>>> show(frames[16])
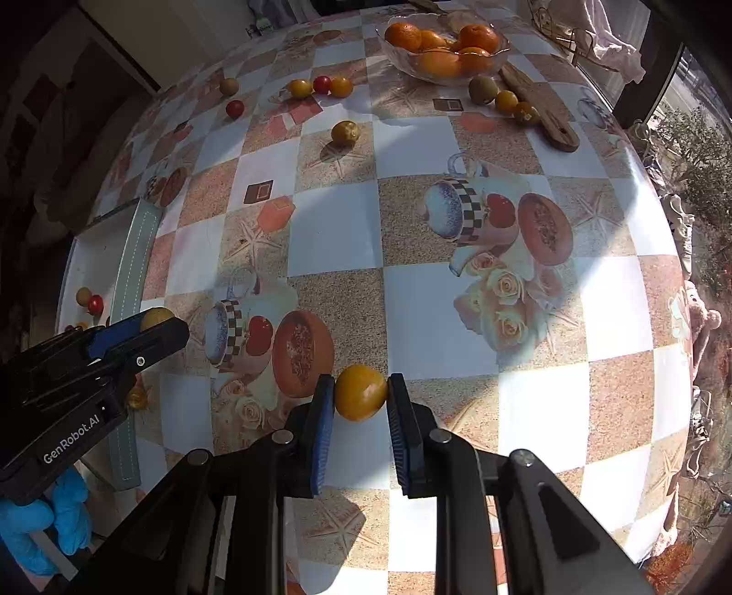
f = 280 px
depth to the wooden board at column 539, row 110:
15.4 centimetres
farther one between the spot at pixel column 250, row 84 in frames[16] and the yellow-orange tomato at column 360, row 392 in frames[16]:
the spot at pixel column 250, row 84 in frames[16]
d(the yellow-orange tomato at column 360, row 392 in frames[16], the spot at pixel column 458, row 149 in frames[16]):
17.8 centimetres
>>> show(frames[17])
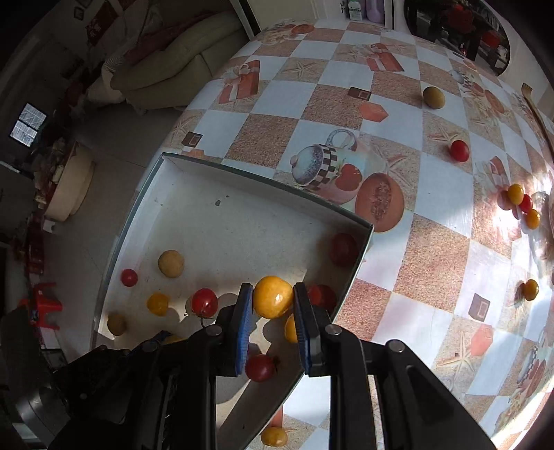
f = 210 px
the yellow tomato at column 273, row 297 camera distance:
11.2 centimetres
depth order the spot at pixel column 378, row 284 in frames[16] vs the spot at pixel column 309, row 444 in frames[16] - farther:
the spot at pixel column 378, row 284 in frames[16]
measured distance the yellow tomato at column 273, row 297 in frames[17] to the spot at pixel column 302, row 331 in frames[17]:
3.3 centimetres
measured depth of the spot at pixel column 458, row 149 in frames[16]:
17.2 centimetres
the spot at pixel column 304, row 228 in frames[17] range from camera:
16.7 centimetres
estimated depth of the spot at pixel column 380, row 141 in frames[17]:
16.7 centimetres
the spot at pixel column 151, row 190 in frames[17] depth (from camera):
19.7 centimetres
